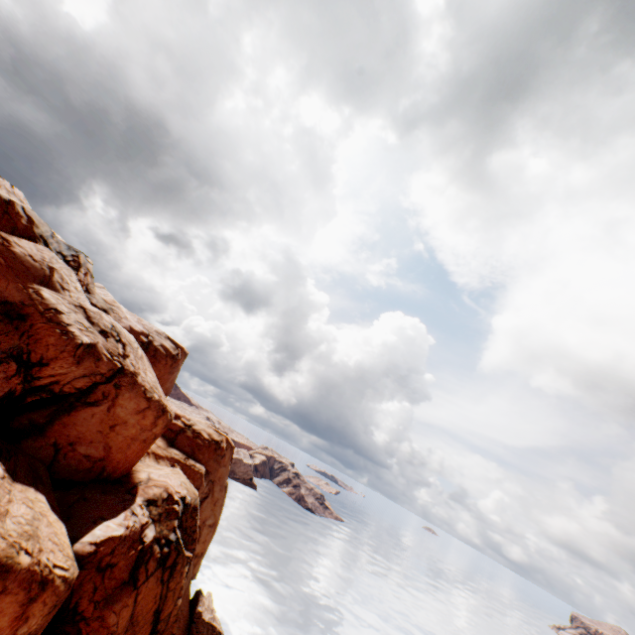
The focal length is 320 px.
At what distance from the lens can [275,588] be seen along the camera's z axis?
5747cm

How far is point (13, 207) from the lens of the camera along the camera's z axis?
26969 mm

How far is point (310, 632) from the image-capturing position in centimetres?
5019

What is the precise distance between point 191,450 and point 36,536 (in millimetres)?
30615

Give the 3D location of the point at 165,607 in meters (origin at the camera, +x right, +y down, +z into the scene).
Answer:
(-12.94, 24.67, 26.98)

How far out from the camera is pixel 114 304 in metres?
35.5

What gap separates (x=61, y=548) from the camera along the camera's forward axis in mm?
18438

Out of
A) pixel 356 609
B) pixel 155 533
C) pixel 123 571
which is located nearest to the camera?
pixel 123 571

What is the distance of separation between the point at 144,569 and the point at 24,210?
31473mm

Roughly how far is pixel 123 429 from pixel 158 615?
15444mm

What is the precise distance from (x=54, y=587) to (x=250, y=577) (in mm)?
50982

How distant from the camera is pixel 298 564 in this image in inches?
2884

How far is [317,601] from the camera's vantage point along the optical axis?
200 feet

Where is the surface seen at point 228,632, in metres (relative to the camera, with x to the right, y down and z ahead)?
(-11.48, 40.71, 41.03)

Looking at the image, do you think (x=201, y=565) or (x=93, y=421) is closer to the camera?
(x=93, y=421)

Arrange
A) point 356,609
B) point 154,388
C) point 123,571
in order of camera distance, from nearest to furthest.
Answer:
point 123,571 < point 154,388 < point 356,609

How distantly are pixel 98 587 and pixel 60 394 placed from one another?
13678mm

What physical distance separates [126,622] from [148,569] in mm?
3053

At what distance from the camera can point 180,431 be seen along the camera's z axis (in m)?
47.0

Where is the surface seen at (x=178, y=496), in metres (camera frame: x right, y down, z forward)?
(-13.28, 17.06, 30.25)

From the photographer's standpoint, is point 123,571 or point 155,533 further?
point 155,533

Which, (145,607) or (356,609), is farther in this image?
(356,609)

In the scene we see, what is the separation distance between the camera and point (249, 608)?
158 ft
